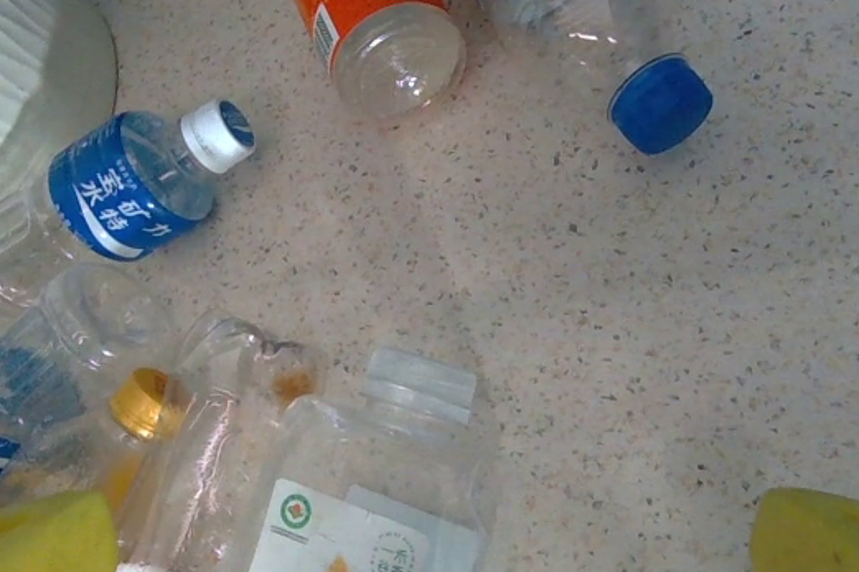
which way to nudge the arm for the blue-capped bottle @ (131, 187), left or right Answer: Left, no doubt.
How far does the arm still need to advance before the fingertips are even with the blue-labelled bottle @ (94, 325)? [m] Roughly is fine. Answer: The blue-labelled bottle @ (94, 325): 0.18 meters.
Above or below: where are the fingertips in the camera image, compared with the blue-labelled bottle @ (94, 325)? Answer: In the camera image, the fingertips are below the blue-labelled bottle @ (94, 325).
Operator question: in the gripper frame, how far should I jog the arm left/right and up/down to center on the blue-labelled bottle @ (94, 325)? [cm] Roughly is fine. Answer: It's 15 centimeters left and 7 centimeters down.
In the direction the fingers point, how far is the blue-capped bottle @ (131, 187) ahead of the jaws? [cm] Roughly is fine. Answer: Estimated 21 centimeters.
